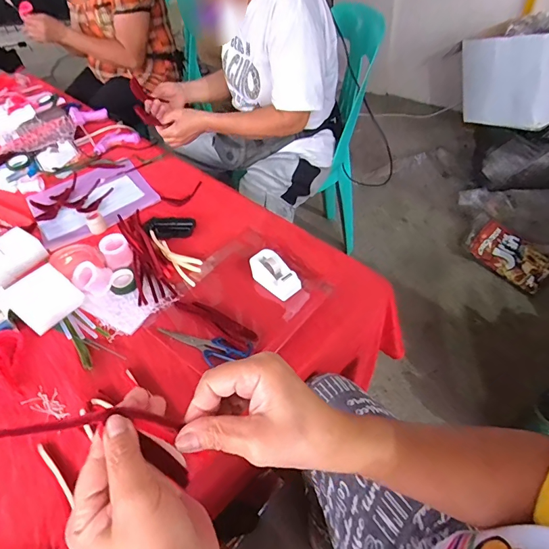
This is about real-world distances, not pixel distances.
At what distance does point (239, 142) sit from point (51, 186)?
53.0 cm

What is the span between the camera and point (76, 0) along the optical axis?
5.402 feet

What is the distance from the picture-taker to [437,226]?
5.080 ft

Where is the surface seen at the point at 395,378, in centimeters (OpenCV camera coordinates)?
(36.0, 31.0, 115.2)

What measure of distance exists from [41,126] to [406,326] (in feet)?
4.261

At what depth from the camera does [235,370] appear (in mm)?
273

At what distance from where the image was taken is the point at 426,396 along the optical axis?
3.676ft

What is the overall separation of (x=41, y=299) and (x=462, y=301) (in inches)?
48.28

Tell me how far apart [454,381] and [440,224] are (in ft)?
2.192

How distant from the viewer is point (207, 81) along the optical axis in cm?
113.1

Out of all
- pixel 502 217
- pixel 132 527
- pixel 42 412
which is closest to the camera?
pixel 132 527

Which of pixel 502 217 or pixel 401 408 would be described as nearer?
pixel 401 408

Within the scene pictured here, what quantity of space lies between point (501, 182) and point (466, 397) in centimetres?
94.7

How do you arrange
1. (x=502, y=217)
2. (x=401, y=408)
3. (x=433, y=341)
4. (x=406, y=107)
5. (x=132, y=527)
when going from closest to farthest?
(x=132, y=527) → (x=401, y=408) → (x=433, y=341) → (x=502, y=217) → (x=406, y=107)

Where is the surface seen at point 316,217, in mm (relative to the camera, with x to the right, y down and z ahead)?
(183, -251, 1705)

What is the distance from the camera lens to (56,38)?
54.80 inches

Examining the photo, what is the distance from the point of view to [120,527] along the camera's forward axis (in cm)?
22.5

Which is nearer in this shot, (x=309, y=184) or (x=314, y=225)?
(x=309, y=184)

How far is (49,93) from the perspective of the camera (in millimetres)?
1431

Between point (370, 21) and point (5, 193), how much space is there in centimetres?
108.0

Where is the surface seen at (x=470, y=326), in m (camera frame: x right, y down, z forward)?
(0.635, 0.168, 1.260)

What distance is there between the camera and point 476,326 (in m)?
1.252

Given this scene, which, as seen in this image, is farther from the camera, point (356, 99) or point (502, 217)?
point (502, 217)
